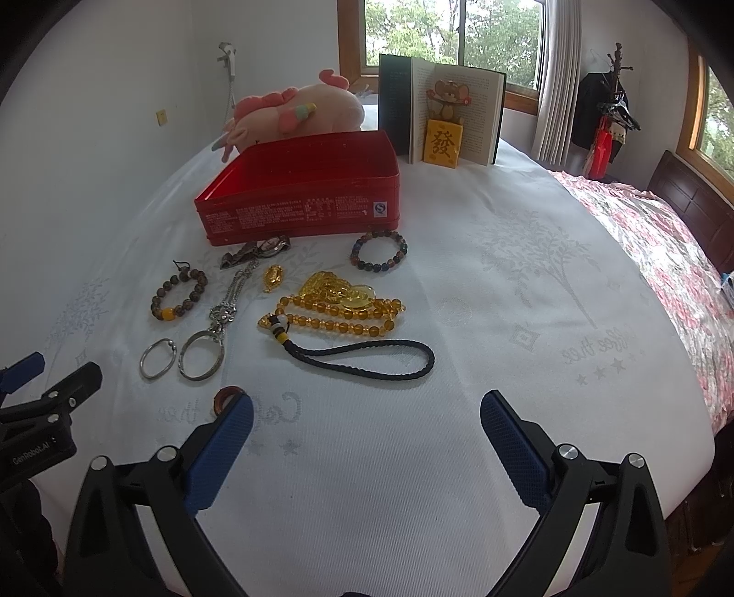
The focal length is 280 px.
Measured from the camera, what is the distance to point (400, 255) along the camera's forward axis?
0.921 feet

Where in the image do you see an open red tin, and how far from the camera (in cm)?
(303, 193), 27.7 cm

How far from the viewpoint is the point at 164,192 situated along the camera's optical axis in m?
0.508

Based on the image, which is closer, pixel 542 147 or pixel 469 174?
pixel 469 174

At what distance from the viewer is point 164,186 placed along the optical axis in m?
0.543

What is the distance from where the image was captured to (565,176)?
4.243ft

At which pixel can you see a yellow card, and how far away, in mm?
(442,144), 443 mm

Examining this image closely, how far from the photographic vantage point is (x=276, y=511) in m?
0.137

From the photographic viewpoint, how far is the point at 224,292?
0.266 metres

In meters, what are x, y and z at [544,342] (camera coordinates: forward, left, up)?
(0.207, -0.154, -0.025)

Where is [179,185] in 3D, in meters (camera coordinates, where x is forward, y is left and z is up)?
(0.521, 0.453, 0.309)

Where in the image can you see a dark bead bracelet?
(379,251)

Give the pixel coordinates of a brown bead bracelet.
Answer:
[179, 294]

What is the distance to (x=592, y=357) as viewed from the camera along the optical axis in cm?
19.2

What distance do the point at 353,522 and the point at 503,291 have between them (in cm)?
23.1

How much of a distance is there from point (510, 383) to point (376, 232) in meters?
0.216

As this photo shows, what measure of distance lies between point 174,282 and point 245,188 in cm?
23.3

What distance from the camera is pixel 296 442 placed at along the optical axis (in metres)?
0.168

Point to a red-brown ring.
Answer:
(225, 395)

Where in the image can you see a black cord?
(353, 370)

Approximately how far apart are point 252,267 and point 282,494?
0.227m

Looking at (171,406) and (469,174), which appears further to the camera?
(469,174)

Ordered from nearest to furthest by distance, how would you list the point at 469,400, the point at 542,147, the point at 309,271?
the point at 469,400, the point at 309,271, the point at 542,147
